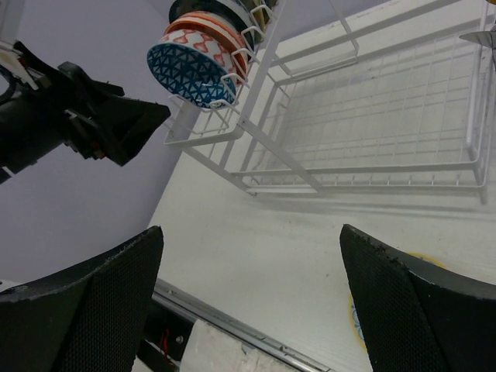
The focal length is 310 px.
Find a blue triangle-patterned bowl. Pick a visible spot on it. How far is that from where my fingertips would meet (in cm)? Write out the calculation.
Where the fingertips would meet: at (251, 227), depth ≈ 14.9 cm
Blue triangle-patterned bowl: at (188, 62), depth ≈ 36.7 cm
Ahead = object depth - fingertip depth = 36.7 - 14.9 = 21.8 cm
Right of the fingertips ≈ -7.8 cm
Down from the fingertips ≈ -17.3 cm
Total distance = √(ahead² + right² + down²) = √(21.8² + (-7.8)² + (-17.3)²) = 28.9 cm
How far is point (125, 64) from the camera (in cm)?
84.9
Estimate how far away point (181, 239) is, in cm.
72.8
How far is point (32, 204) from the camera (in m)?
0.711
